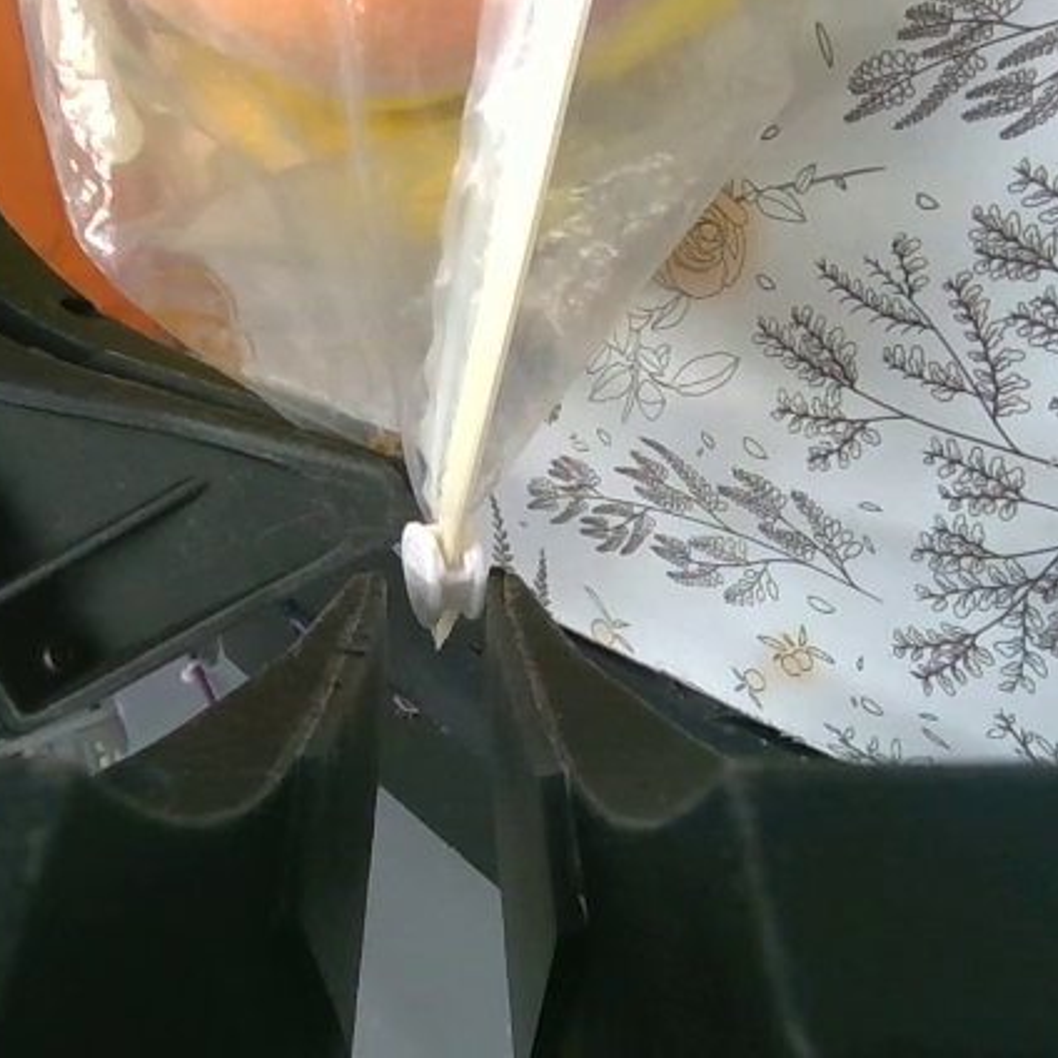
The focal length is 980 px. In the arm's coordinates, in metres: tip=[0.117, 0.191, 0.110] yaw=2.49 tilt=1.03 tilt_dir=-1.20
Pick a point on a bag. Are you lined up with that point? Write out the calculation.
Bag: at (480, 121)
Going straight down, the gripper lands at: (834, 453)
Gap right in the picture ≈ 0.012 m, ignoring height (the point only appears left of the landing spot because of the viewpoint)
Gap up in the picture ≈ 0.070 m
Picture right, in the arm's axes = (cos(yaw), sin(yaw)) = (cos(2.49), sin(2.49)) = (-0.795, 0.606)
Picture up, in the arm's axes = (-sin(yaw), cos(yaw)) = (-0.606, -0.795)
Move = gap right × picture right + gap up × picture up = 0.012 × (-0.795, 0.606) + 0.070 × (-0.606, -0.795) = (-0.052, -0.048) m
Goal = tip + move = (0.117, 0.191) + (-0.052, -0.048) = (0.065, 0.143) m
Length of the move = √((-0.052)² + (-0.048)²) = 0.071 m
Lined up (within 0.02 m)? 0.071 ≥ 0.02, so no
